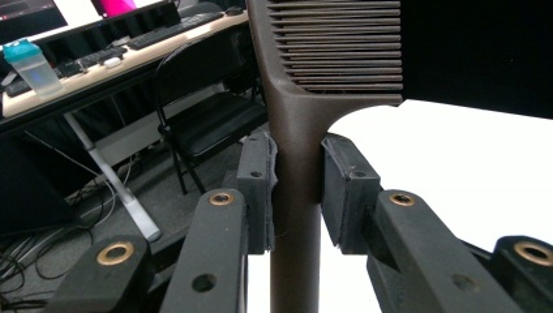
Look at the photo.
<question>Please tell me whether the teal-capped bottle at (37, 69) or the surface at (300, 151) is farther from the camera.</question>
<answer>The teal-capped bottle at (37, 69) is more distant.</answer>
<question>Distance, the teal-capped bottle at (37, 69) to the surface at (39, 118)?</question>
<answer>Somewhere around 16.5 centimeters.</answer>
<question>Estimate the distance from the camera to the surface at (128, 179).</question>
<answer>Close to 176.4 centimeters.</answer>
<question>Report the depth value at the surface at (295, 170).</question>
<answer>Roughly 10.0 centimeters from the viewpoint.</answer>
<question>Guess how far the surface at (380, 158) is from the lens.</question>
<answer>I'd say 42.0 centimeters.</answer>
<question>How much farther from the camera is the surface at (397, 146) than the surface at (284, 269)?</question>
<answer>About 32.8 centimeters further away.</answer>
